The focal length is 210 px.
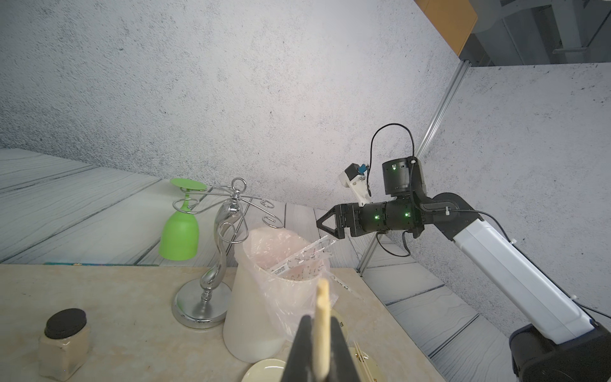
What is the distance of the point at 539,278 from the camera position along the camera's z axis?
0.976 ft

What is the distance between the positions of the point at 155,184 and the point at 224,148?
18.8 centimetres

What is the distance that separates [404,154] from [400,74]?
282 millimetres

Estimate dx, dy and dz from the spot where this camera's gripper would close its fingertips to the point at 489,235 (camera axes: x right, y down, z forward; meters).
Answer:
(0.266, -0.004, 0.226)

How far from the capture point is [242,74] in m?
0.530

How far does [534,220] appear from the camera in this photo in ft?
1.988

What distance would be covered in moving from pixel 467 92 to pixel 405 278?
0.706 m

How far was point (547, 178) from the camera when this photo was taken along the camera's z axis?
59.3 centimetres

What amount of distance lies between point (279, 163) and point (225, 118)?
193 millimetres

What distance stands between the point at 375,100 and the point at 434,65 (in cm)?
25.5

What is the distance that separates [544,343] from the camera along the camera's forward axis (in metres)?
0.300

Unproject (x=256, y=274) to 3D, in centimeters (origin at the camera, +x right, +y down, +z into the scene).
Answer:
(-10.5, 12.4, 39.3)

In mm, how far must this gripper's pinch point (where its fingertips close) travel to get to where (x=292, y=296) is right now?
333

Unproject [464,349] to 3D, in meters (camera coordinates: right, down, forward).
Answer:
(0.489, 0.442, 0.689)

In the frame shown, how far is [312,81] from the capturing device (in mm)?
607

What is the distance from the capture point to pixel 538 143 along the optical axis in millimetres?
617

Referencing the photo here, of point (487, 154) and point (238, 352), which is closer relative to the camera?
point (238, 352)

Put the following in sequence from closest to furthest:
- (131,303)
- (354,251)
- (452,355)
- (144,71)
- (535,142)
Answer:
(144,71), (131,303), (535,142), (452,355), (354,251)

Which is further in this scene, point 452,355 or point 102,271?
point 452,355

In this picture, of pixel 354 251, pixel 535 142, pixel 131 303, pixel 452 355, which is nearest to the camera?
pixel 131 303

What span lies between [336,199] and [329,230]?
407mm

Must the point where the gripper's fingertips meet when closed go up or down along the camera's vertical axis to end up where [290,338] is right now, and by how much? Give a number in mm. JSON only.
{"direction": "down", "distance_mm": 167}

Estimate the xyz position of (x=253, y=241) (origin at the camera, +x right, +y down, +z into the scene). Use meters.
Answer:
(-0.136, 0.084, 0.492)

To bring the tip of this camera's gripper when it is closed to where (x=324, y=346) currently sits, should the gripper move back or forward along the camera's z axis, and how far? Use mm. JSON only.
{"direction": "back", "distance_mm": 25}

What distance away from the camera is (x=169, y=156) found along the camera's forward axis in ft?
1.769

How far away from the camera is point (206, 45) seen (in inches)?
18.77

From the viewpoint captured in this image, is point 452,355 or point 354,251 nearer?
point 452,355
